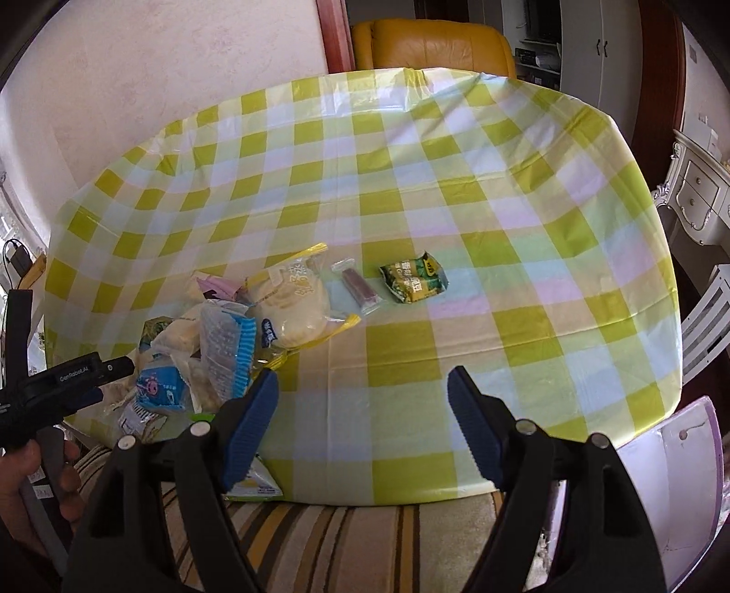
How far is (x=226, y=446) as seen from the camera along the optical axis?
0.212 ft

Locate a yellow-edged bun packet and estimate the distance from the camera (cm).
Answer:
(296, 301), 21.7 cm

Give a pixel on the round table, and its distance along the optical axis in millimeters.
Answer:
[456, 183], 353 millimeters

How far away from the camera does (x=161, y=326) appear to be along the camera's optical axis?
217mm

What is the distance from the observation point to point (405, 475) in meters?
0.160

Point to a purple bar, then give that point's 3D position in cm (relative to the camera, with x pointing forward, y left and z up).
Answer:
[357, 285], at (25.6, 0.6, 1.3)

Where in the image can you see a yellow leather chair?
(433, 46)

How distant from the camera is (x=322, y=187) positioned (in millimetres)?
403

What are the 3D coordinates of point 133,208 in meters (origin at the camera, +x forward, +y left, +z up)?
(0.391, 0.453, 0.181)

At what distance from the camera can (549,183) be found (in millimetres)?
286

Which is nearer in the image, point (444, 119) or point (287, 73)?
point (444, 119)

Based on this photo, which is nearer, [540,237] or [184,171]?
[540,237]

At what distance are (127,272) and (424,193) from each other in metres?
0.493

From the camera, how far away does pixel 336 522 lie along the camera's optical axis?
0.447 ft

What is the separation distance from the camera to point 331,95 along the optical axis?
17.36 inches

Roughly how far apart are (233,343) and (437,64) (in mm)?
1410

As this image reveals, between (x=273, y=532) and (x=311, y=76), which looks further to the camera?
(x=311, y=76)

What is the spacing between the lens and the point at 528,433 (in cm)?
6.5

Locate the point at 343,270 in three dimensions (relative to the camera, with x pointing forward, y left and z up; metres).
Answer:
(0.270, 0.020, 0.029)

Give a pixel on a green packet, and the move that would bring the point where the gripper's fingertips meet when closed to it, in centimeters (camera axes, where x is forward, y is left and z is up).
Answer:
(413, 278), offset (11.0, -4.1, 5.5)

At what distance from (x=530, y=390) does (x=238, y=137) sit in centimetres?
62.2

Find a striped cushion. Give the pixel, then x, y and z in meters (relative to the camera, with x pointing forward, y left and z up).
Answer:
[342,538], at (0.122, 0.013, -0.141)

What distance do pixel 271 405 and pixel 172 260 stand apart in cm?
37.7
